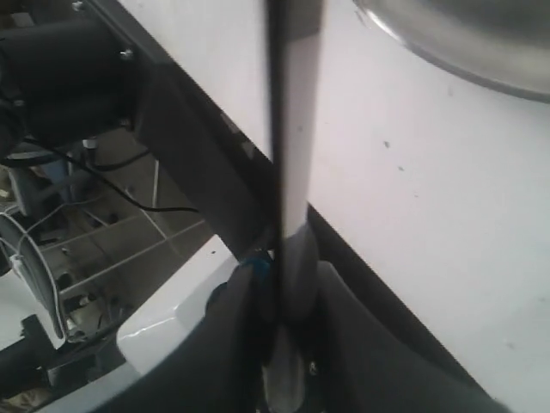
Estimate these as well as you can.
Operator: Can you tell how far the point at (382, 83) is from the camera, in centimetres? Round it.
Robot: Roughly 21 centimetres from the viewpoint.
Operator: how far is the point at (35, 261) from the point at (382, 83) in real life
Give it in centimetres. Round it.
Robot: It's about 177 centimetres.
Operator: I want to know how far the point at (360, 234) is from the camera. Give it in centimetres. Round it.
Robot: 26 centimetres or so.
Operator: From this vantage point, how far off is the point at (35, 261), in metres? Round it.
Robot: It's about 1.65 metres away.
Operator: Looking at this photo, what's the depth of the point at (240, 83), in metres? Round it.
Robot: 0.29 metres from the camera.
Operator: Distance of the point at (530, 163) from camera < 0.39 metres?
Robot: yes
